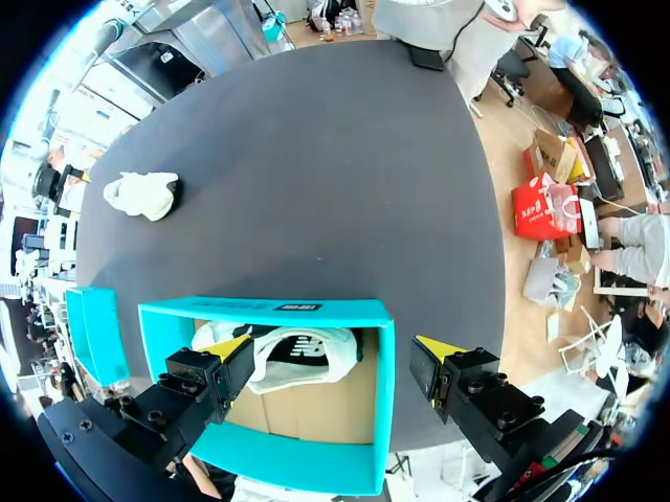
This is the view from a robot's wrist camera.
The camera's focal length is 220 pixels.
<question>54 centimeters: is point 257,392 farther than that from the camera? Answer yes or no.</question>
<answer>No</answer>
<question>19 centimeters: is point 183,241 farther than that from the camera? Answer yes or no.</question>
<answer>Yes</answer>
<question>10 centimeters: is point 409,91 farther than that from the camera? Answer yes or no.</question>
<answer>Yes</answer>
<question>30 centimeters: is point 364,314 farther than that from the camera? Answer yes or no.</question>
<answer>No</answer>
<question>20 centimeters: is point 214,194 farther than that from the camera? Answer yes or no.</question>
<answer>Yes</answer>
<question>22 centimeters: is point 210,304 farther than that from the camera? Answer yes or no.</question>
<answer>Yes</answer>
